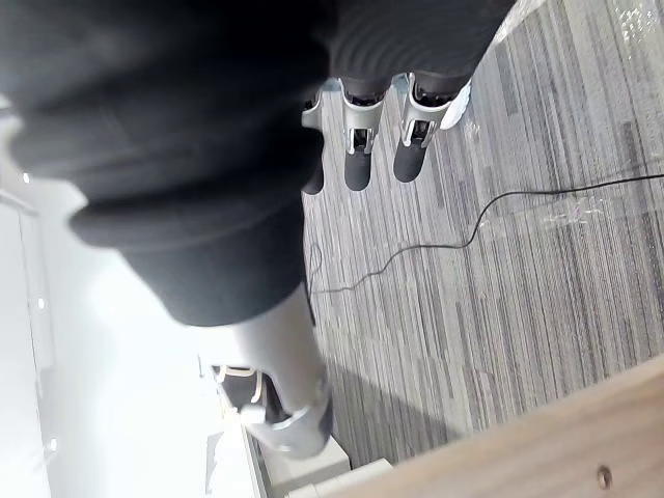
Need depth of the spot at pixel (409, 427) from the camera.
=> Roughly 138.2 cm.
Distance to the spot at pixel (298, 316) exceeds distance to the spot at pixel (289, 90) by how much?
=> Roughly 2.1 cm.
Give me the depth of the spot at pixel (576, 314).
=> Roughly 70.7 cm.
Give me the range from the camera to the spot at pixel (443, 217).
=> Roughly 105.8 cm.
Report the depth value at the spot at pixel (521, 254).
=> Roughly 81.2 cm.
Depth to the spot at pixel (489, 170), please.
=> Roughly 87.6 cm.
Find the real distance, not the image one, between the spot at pixel (521, 254) and the spot at pixel (289, 90).
=> Roughly 91.9 cm.
